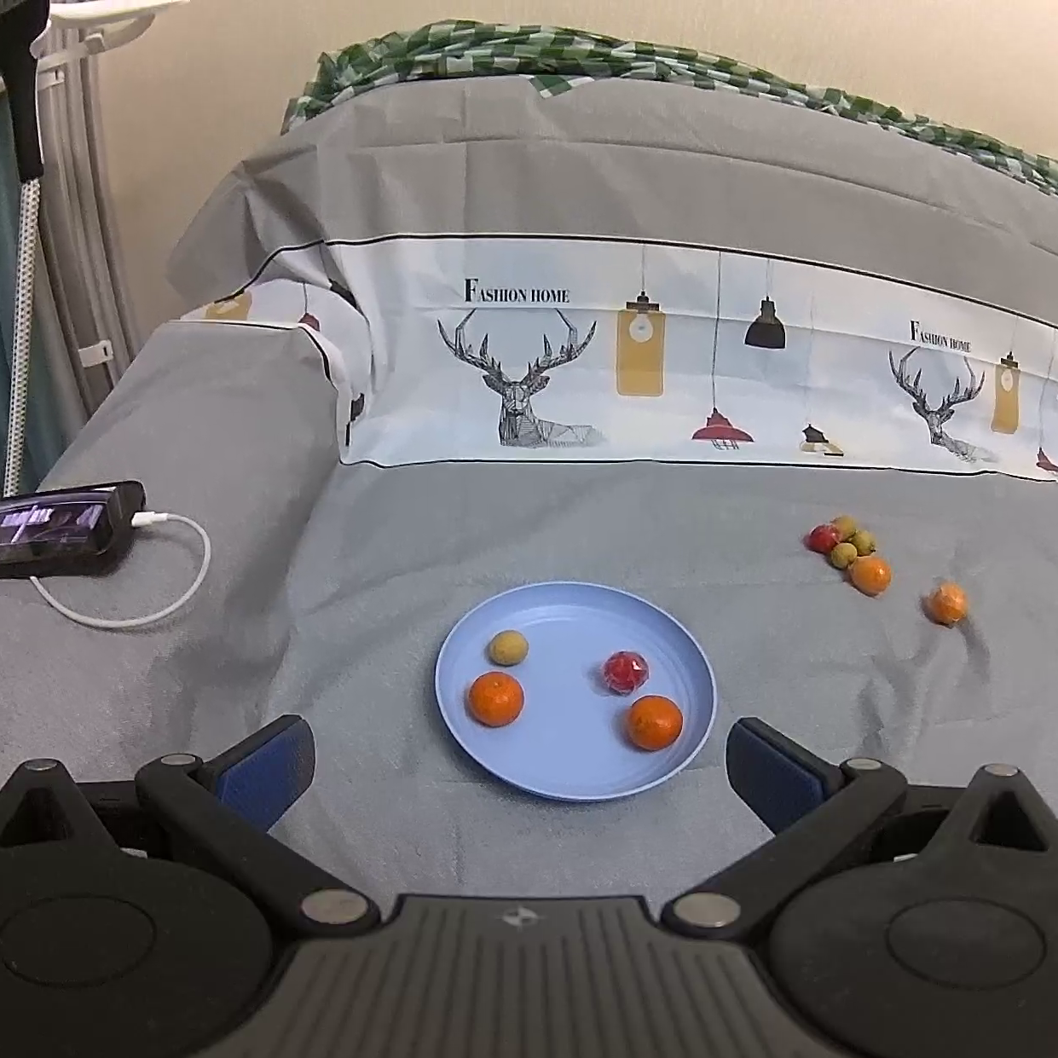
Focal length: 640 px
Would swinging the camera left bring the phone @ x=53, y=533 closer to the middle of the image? Yes
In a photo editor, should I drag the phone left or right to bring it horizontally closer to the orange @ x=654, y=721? Right
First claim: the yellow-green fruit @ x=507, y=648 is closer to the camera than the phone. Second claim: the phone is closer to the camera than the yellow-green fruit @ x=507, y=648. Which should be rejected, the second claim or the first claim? The first claim
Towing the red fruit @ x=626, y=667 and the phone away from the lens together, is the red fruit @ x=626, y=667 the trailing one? No
